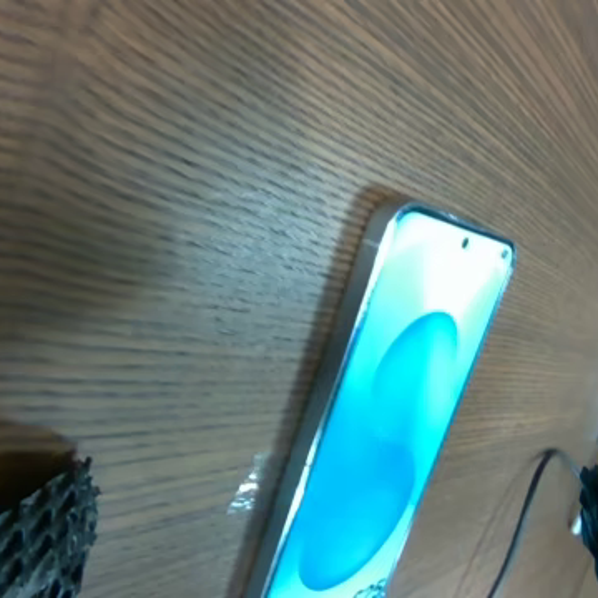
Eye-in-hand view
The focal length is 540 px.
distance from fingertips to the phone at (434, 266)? 70 millimetres.
